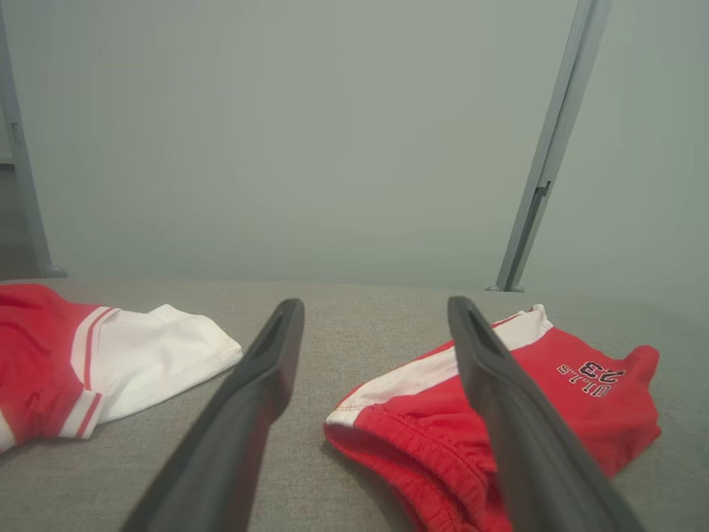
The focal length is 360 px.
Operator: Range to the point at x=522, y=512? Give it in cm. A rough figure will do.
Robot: It's about 6 cm away.
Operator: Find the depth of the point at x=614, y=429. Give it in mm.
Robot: I'd say 212 mm.
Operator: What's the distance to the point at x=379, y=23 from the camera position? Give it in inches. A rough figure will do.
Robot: 24 in, roughly.
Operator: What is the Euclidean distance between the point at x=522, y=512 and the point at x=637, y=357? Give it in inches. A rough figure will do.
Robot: I get 13 in.
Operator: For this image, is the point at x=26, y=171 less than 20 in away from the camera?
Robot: Nope
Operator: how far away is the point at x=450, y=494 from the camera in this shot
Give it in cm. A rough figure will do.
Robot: Around 17 cm.
